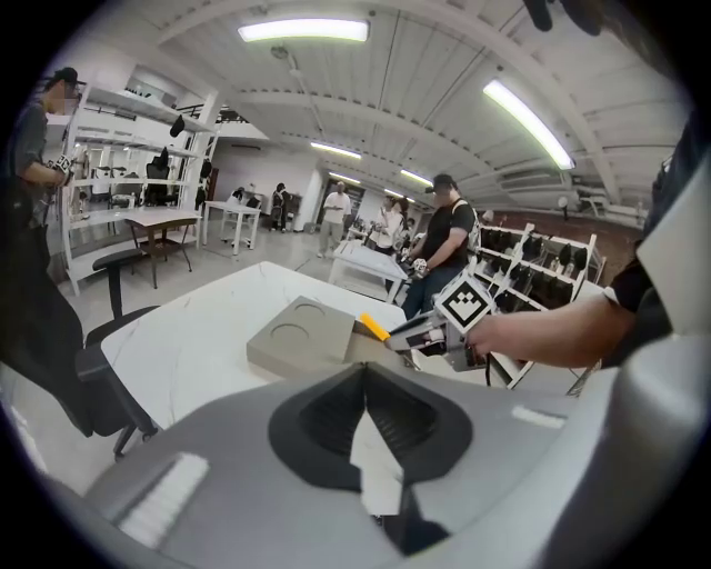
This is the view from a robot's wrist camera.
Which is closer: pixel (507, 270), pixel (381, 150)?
pixel (507, 270)
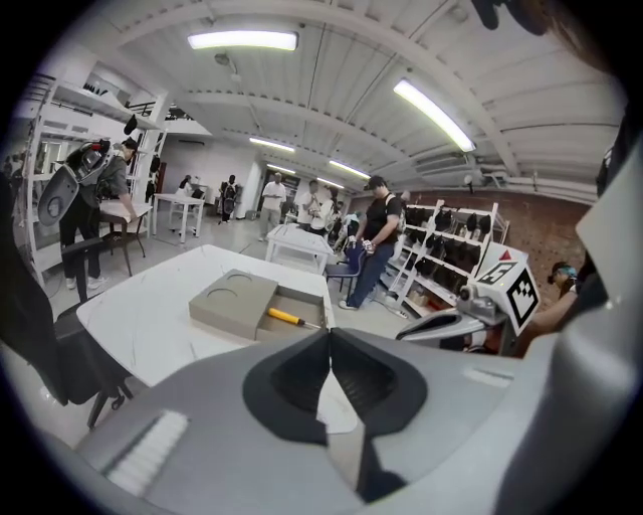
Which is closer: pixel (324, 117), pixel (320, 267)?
pixel (320, 267)
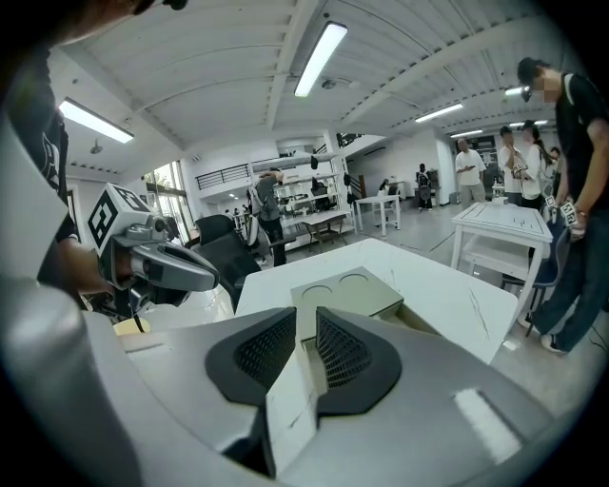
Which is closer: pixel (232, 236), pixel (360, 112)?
pixel (232, 236)
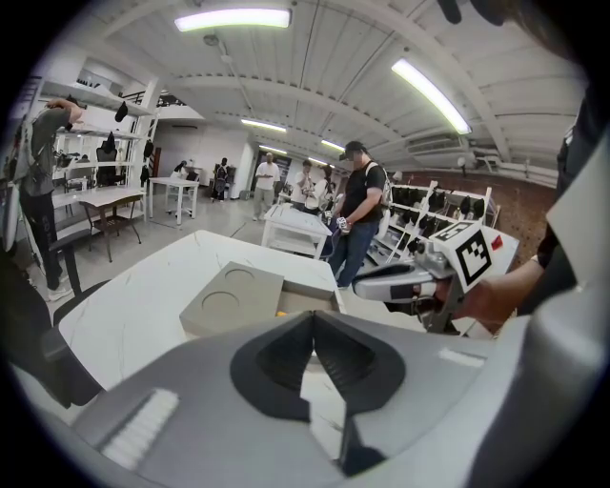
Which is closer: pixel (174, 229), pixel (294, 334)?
pixel (294, 334)
